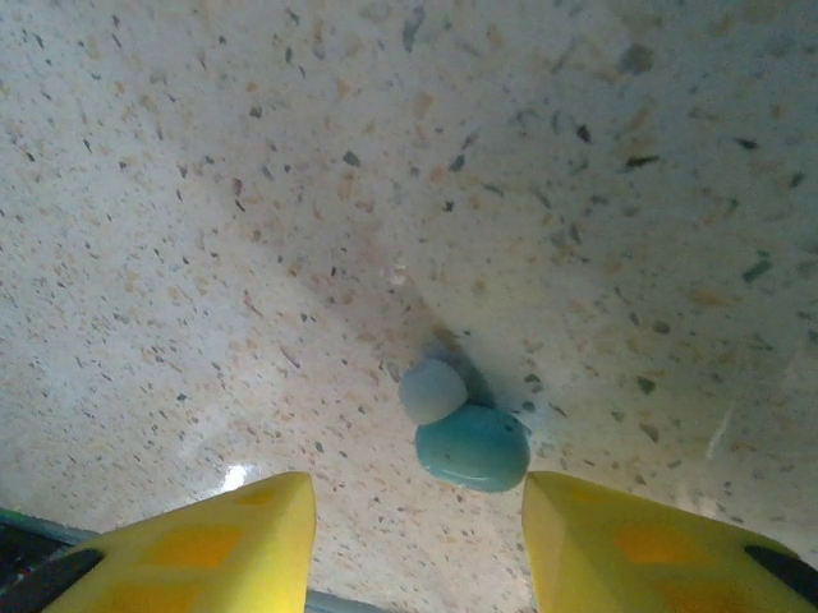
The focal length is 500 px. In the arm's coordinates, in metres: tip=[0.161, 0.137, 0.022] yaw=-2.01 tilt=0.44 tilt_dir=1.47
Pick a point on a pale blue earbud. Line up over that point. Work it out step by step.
Pale blue earbud: pixel (432, 391)
Spot straight below the gripper: (449, 436)
Gap right in the image ≈ 0.000 m
Gap up in the image ≈ 0.020 m
Image right, in the arm's axes = (cos(yaw), sin(yaw)) = (cos(-2.01), sin(-2.01)) = (-0.425, -0.905)
Image up, in the arm's axes = (-sin(yaw), cos(yaw)) = (0.905, -0.425)
Move = gap right · image right + gap up · image up = 0.000 · (-0.425, -0.905) + 0.020 · (0.905, -0.425) = (0.018, -0.009) m
New position = tip + move = (0.161, 0.137) + (0.018, -0.009) = (0.179, 0.128) m
Length of the move = √(0.018² + (-0.009)²) = 0.02012 m
Lined up before moving (within 0.02 m)? 0.02012 ≥ 0.02, so no
